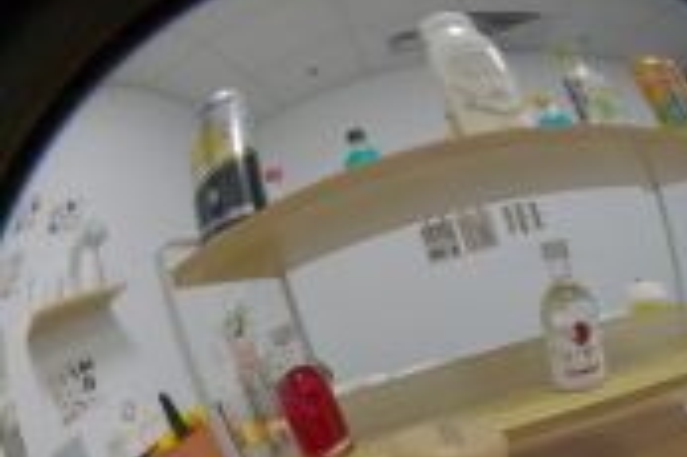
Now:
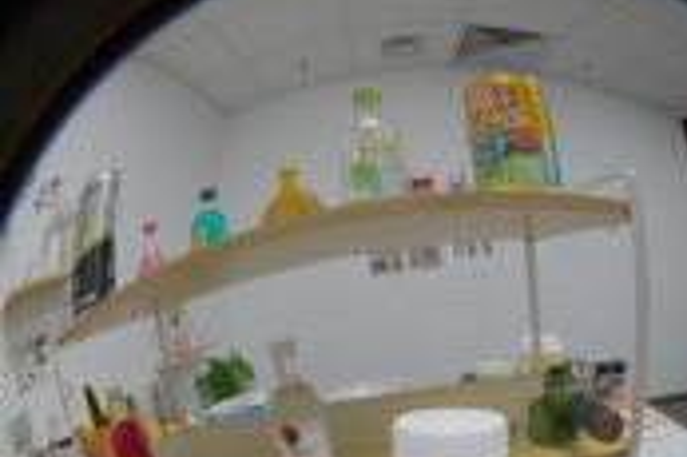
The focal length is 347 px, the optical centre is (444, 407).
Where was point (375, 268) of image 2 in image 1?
[433, 255]
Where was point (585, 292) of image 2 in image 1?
[637, 253]
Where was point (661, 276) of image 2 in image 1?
out of view
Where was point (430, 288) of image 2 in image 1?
[491, 267]
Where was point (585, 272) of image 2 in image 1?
[634, 233]
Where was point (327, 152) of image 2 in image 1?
hidden
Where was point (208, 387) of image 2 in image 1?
hidden
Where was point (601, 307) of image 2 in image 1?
[654, 266]
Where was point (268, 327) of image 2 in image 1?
[332, 330]
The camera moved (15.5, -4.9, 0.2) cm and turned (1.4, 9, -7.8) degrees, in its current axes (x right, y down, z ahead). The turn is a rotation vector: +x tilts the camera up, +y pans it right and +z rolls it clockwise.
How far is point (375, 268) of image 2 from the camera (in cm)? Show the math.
Same point in image 1: (433, 255)
Lens distortion: too large to triangulate
Estimated depth ~ 184.6 cm
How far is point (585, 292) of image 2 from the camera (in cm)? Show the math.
Same point in image 1: (637, 253)
Lens distortion: too large to triangulate
Estimated depth ~ 204.2 cm
